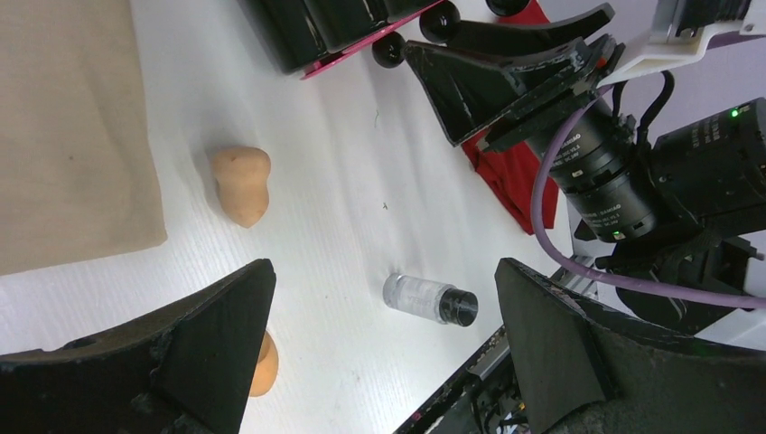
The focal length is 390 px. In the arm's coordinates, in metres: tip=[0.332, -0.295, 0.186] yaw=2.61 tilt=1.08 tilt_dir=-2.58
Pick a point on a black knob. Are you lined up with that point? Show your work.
Black knob: pixel (440, 18)
Where the gripper would land, going straight down: (226, 248)
Gap right in the image ≈ 0.125 m
Gap up in the image ≈ 0.172 m
Image right, in the arm's axes = (cos(yaw), sin(yaw)) = (cos(2.61), sin(2.61)) = (-0.862, 0.507)
Image up, in the arm's axes = (-sin(yaw), cos(yaw)) = (-0.507, -0.862)
Move = gap right · image right + gap up · image up = 0.125 · (-0.862, 0.507) + 0.172 · (-0.507, -0.862) = (-0.195, -0.085) m
Goal = tip + move = (0.332, -0.295) + (-0.195, -0.085) = (0.137, -0.380) m
Distance to move = √((-0.195)² + (-0.085)²) = 0.213 m
Lined up (within 0.02 m)? 0.213 ≥ 0.02, so no
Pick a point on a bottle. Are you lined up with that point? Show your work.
Bottle: pixel (421, 297)
Where the gripper would land, going straight down: (226, 248)
Gap right in the image ≈ 0.154 m
Gap up in the image ≈ -0.049 m
Image right, in the arm's axes = (cos(yaw), sin(yaw)) = (cos(2.61), sin(2.61)) = (-0.862, 0.507)
Image up, in the arm's axes = (-sin(yaw), cos(yaw)) = (-0.507, -0.862)
Move = gap right · image right + gap up · image up = 0.154 · (-0.862, 0.507) + (-0.049) · (-0.507, -0.862) = (-0.108, 0.120) m
Goal = tip + move = (0.332, -0.295) + (-0.108, 0.120) = (0.224, -0.175) m
Distance to move = √((-0.108)² + 0.120²) = 0.161 m
Lined up (within 0.02 m)? 0.161 ≥ 0.02, so no
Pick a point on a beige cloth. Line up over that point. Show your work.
Beige cloth: pixel (80, 205)
Where the gripper would land, going straight down: (226, 248)
Gap right in the image ≈ -0.084 m
Gap up in the image ≈ 0.027 m
Image right, in the arm's axes = (cos(yaw), sin(yaw)) = (cos(2.61), sin(2.61)) = (-0.862, 0.507)
Image up, in the arm's axes = (-sin(yaw), cos(yaw)) = (-0.507, -0.862)
Move = gap right · image right + gap up · image up = -0.084 · (-0.862, 0.507) + 0.027 · (-0.507, -0.862) = (0.059, -0.066) m
Goal = tip + move = (0.332, -0.295) + (0.059, -0.066) = (0.391, -0.361) m
Distance to move = √(0.059² + (-0.066)²) = 0.089 m
Lined up to begin with (within 0.02 m)? 0.089 ≥ 0.02, so no
